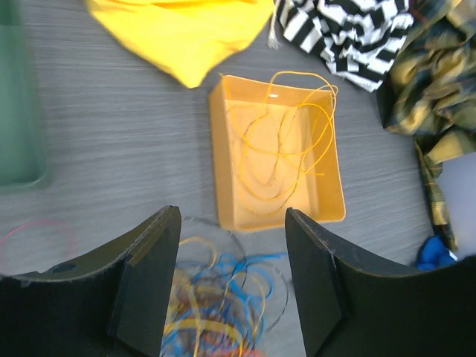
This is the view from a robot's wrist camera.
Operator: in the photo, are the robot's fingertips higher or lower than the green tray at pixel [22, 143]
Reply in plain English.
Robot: In the photo, the robot's fingertips appear lower than the green tray at pixel [22, 143].
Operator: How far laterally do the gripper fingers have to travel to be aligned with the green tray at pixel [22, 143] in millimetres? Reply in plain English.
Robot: 232 mm to the left, approximately.
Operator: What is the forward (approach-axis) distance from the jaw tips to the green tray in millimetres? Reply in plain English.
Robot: The green tray is 154 mm ahead.
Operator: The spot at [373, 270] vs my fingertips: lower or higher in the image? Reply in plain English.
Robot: In the image, the spot at [373, 270] appears lower than the fingertips.
